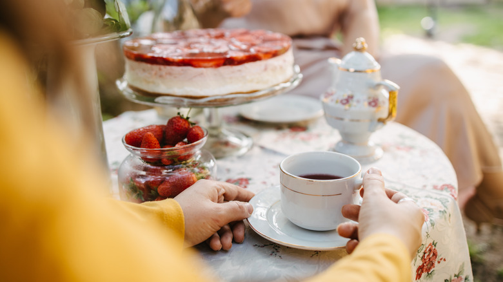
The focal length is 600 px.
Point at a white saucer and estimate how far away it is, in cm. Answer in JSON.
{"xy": [285, 228], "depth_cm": 66.6}
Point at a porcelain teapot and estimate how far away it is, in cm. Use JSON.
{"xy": [358, 103], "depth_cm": 84.5}
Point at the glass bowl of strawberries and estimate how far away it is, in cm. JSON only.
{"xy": [163, 161], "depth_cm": 71.4}
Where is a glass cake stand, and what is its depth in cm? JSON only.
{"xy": [212, 115], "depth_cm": 100.0}
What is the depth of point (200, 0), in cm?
124.1
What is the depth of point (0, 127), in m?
0.458
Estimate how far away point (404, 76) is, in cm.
120.0
